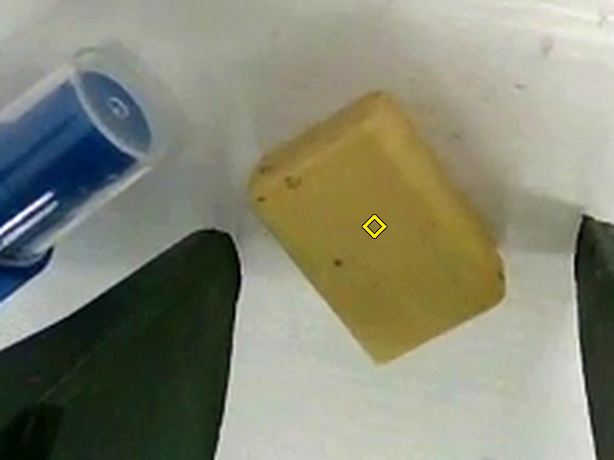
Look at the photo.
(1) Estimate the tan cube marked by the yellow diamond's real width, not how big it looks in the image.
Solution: 2.3 cm.
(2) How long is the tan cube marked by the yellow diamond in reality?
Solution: 3.4 cm.
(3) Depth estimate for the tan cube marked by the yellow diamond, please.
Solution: 13.9 cm.
